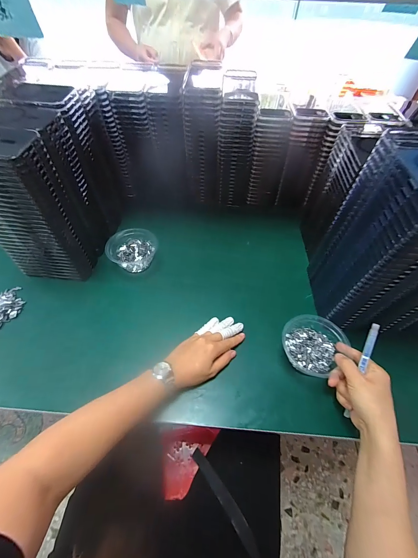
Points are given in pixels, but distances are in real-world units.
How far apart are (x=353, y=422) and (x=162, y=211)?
67.2 cm

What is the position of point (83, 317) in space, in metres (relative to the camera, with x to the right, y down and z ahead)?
(-0.254, 0.078, 0.499)

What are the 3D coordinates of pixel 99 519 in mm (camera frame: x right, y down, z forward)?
(-264, 580, 597)

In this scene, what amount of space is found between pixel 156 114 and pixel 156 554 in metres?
1.046

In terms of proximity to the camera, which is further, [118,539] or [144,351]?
[118,539]

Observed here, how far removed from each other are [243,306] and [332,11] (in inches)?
62.04

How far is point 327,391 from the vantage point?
16.78 inches

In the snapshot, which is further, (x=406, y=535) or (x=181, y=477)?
(x=181, y=477)

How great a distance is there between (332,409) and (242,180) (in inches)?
21.96

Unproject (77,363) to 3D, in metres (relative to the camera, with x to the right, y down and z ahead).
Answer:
(-0.242, 0.156, 0.457)

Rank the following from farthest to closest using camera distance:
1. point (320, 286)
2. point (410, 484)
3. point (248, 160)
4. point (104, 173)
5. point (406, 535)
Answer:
point (410, 484) → point (248, 160) → point (104, 173) → point (320, 286) → point (406, 535)

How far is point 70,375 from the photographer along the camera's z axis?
0.441m

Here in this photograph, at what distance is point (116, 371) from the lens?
0.482 metres

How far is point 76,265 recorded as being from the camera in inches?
20.69

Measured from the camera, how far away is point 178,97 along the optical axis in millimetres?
552

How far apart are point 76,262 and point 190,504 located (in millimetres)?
684

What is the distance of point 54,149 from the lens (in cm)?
39.9

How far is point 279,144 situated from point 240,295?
0.388m

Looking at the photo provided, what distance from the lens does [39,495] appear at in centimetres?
24.8

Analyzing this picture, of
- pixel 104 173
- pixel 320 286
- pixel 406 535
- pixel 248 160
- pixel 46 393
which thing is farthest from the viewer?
pixel 248 160

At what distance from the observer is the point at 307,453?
3.343ft

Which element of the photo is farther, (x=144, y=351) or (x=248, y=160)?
(x=248, y=160)

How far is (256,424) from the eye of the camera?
1.624 ft
